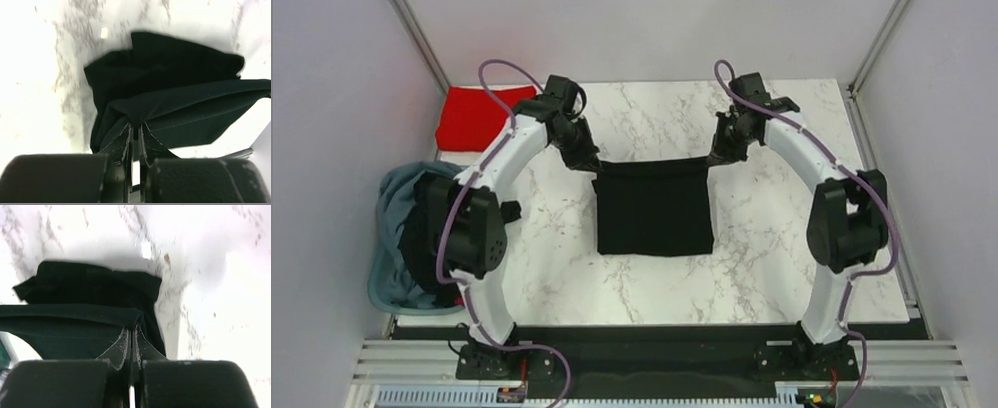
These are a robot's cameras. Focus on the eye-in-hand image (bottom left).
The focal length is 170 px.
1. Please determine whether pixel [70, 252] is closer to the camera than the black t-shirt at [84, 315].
No
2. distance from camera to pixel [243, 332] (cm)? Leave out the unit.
20.9
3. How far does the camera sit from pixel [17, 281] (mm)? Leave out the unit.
341
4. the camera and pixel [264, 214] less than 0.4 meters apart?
Yes
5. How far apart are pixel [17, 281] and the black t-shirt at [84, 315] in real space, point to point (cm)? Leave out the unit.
25.2
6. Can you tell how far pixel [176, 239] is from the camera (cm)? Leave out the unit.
19.1
